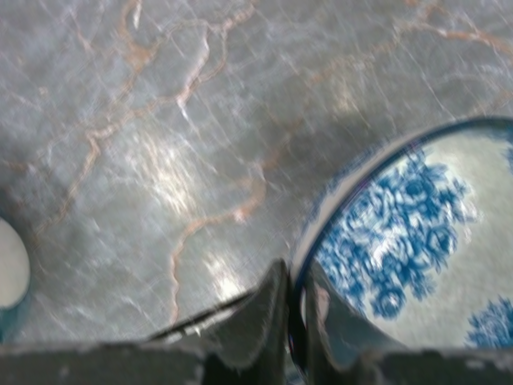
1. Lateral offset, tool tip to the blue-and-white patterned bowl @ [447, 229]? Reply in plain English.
From here, 6.9 centimetres to the right.
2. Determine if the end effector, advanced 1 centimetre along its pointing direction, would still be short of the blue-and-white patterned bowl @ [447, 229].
Yep.
